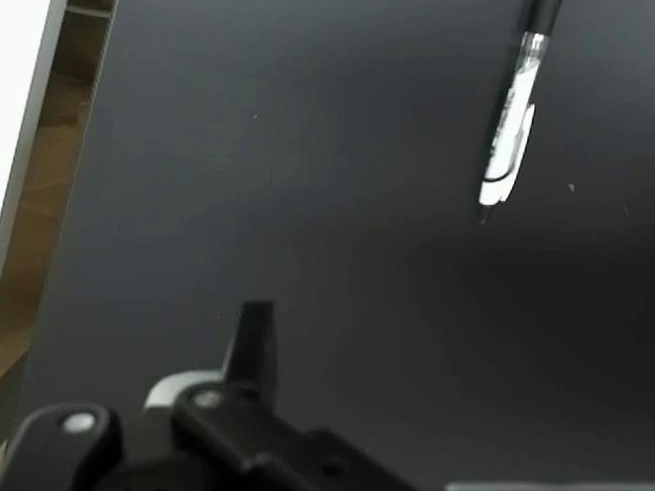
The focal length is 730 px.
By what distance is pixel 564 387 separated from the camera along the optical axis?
36.5cm

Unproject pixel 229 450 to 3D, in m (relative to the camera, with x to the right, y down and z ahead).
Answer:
(-0.014, 0.029, 0.102)

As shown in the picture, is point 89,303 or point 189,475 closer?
point 189,475

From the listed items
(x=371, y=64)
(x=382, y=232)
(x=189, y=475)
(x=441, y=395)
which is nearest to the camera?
(x=189, y=475)

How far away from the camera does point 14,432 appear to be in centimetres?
38.3

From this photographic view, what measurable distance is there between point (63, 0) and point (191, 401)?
0.301 m

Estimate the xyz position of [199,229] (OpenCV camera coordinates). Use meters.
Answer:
(-0.061, -0.008, 0.348)

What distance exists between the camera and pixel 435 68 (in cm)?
31.9

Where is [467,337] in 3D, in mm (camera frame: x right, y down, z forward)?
(70, 46, 360)

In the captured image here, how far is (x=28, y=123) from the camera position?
0.369 meters

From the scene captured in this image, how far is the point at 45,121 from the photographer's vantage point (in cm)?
40.1

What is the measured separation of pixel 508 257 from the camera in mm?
344

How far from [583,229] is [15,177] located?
285 mm

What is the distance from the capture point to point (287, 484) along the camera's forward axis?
0.089 meters

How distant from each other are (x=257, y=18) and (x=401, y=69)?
6.6 centimetres

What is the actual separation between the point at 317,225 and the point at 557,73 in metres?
0.127

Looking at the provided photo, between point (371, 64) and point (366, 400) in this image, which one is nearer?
point (371, 64)

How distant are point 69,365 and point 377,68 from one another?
0.214m

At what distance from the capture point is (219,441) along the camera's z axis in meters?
0.105

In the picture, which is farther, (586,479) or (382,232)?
(586,479)

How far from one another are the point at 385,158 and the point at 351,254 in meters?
0.049

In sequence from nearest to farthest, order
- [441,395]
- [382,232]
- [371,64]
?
[371,64], [382,232], [441,395]

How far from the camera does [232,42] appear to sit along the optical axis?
0.320m
